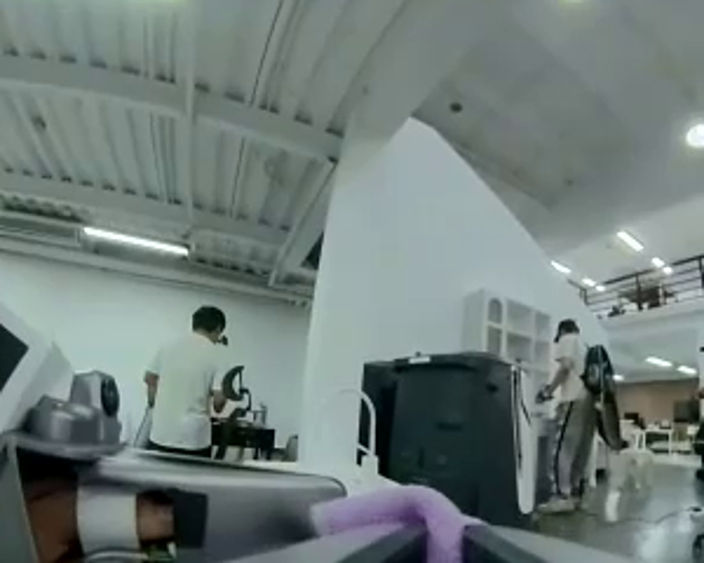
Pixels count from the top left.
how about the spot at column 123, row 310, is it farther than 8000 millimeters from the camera No
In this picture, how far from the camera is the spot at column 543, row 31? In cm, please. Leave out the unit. 405.5
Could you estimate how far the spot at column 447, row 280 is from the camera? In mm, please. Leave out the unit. 2973
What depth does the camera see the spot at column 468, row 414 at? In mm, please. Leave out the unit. 1341
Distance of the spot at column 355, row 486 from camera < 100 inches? Yes
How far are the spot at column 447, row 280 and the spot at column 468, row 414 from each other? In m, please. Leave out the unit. 1.761
